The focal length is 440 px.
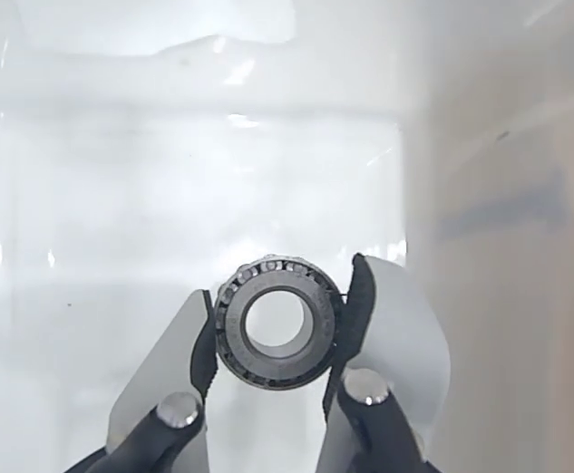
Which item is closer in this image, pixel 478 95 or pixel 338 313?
pixel 338 313

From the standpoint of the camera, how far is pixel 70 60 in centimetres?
14.8

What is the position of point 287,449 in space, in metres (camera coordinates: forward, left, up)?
(0.170, 0.001, -0.088)

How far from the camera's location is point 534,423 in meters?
0.118

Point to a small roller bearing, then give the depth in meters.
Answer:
[245, 358], 0.117 meters

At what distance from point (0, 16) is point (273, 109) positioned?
98mm

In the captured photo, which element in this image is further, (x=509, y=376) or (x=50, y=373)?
(x=50, y=373)

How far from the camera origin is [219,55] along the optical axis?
0.484 ft

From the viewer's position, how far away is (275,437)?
0.169 m

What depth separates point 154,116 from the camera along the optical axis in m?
0.176

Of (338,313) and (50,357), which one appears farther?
(50,357)

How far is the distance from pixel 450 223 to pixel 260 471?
124 millimetres

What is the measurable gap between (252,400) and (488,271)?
0.101 m

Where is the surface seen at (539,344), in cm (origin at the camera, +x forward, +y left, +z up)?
(12.0, -7.0, -3.0)

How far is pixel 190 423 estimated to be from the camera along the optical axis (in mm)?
79

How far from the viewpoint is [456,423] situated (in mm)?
154

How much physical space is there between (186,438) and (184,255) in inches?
4.00

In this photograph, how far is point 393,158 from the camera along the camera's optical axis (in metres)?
0.191
